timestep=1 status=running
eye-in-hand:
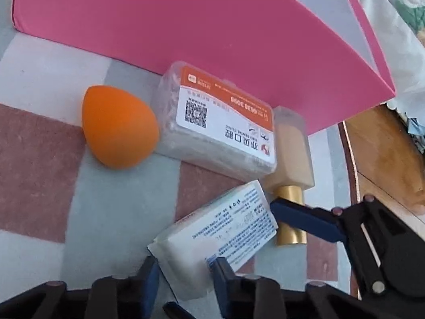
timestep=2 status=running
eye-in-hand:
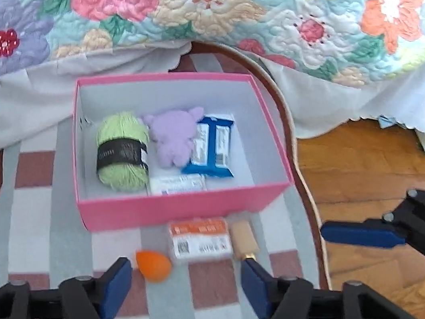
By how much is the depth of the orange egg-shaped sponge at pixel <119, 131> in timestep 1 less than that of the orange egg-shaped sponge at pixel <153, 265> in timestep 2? 23.7 centimeters
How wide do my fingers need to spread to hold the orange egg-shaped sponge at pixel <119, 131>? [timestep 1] 4.1 centimeters
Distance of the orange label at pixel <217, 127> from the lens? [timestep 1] 17.9 centimeters
